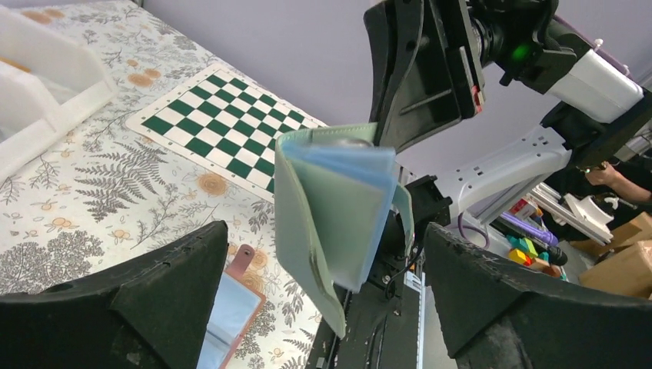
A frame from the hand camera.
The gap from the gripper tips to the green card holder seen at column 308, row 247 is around 10 millimetres.
